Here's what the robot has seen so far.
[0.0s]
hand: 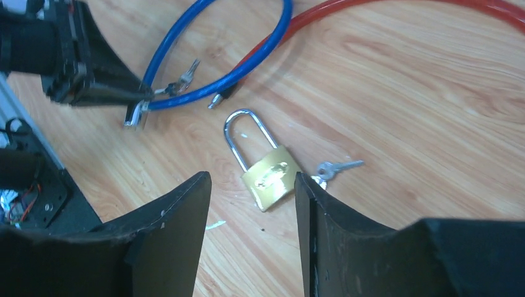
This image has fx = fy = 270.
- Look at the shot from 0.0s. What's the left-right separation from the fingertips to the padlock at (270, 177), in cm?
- right by 1.7 cm
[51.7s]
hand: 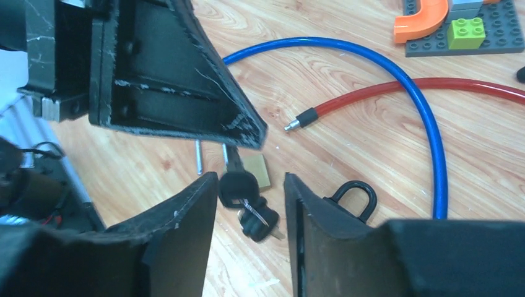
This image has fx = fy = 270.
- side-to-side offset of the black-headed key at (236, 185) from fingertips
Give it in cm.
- left by 0.8 cm
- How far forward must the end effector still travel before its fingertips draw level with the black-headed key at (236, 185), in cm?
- 0.5 cm
